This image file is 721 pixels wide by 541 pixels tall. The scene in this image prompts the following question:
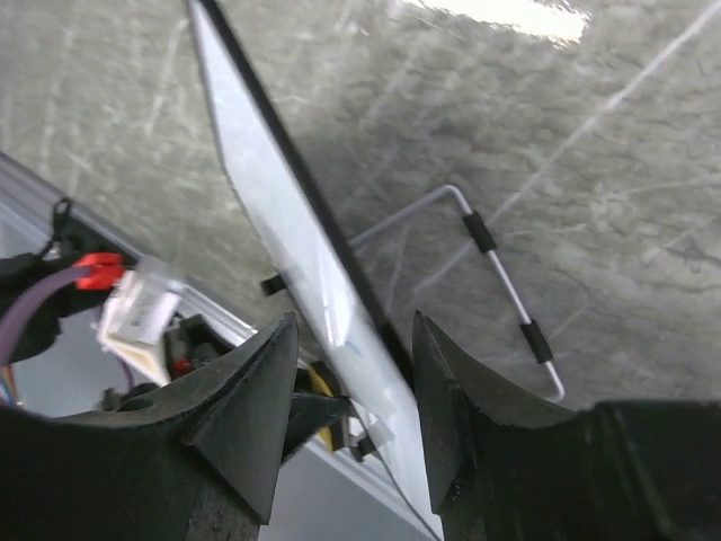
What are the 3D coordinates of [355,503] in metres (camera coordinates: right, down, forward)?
(-0.013, 0.221, 0.414)

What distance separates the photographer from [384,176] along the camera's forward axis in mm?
300

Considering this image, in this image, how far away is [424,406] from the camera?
0.375 feet

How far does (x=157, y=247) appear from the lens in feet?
1.490

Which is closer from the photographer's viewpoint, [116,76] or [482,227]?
[482,227]

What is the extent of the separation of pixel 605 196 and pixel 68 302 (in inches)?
18.64

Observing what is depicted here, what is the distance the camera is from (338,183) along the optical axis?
0.320 m

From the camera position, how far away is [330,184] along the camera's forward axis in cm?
32.3

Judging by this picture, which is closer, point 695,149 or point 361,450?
point 695,149

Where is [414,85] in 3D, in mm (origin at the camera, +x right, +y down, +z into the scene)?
(28, -113, 271)

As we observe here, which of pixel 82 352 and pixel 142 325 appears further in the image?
pixel 82 352

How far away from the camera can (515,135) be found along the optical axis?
25.1 centimetres

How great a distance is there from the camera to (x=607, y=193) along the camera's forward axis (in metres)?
0.236

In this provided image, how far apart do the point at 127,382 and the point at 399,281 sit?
1.433ft

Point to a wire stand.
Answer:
(503, 271)

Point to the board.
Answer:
(269, 191)

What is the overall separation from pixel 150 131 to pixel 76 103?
119 millimetres

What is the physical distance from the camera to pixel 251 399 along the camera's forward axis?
3.68 inches

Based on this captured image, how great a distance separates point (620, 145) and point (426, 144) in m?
0.108
